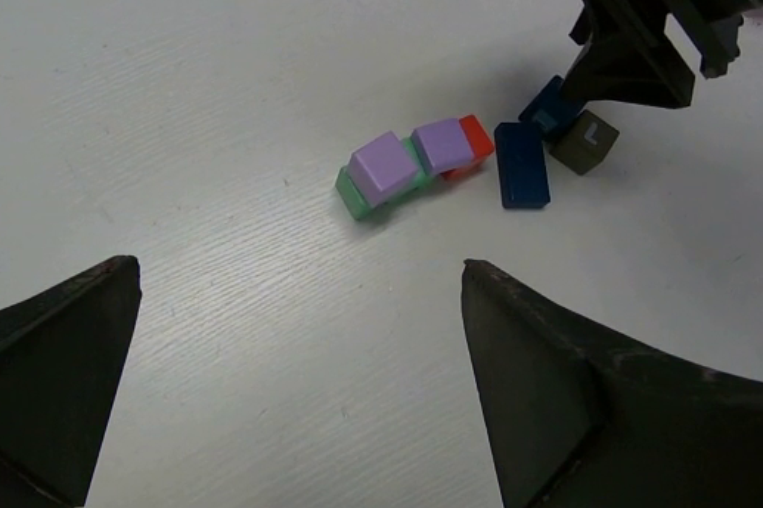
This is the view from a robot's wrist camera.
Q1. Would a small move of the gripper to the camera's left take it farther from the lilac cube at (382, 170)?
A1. Yes

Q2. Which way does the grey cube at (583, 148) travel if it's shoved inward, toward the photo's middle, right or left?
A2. Left

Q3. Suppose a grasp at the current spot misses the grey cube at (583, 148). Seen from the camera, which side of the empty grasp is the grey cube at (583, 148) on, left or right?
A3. Right

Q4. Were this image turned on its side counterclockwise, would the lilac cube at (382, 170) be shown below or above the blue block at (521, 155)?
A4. Below

